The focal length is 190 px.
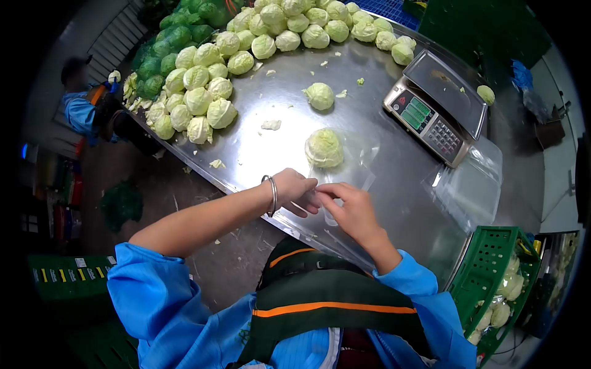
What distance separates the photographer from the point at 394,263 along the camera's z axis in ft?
0.882

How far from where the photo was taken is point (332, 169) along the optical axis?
538 mm

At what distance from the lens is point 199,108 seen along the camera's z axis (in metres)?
0.533

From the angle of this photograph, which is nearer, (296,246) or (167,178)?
(296,246)

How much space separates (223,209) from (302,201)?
6.32 inches

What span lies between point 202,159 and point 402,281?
0.692m

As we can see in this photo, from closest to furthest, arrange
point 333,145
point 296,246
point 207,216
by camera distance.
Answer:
point 207,216, point 333,145, point 296,246

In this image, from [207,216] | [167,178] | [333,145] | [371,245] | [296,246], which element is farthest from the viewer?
[167,178]

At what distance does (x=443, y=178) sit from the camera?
52.2 centimetres

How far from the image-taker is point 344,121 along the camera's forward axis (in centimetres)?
60.0

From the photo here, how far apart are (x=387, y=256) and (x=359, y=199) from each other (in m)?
0.108

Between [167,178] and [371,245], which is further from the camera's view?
[167,178]

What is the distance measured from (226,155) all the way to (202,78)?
304 mm

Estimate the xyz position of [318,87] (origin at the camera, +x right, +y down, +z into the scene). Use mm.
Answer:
(45, -292, 538)

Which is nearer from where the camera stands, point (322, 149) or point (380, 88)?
point (322, 149)

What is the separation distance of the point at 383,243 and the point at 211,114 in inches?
23.79

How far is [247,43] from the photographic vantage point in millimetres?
607

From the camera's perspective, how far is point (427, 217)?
1.689 feet

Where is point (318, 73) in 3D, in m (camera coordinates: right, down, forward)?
(0.058, -0.413, 0.640)

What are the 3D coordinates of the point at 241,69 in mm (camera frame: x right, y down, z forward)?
(-245, -440, 625)

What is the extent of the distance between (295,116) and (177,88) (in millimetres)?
515

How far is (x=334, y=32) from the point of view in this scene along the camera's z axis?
1.962 ft

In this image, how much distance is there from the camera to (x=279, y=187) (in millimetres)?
270
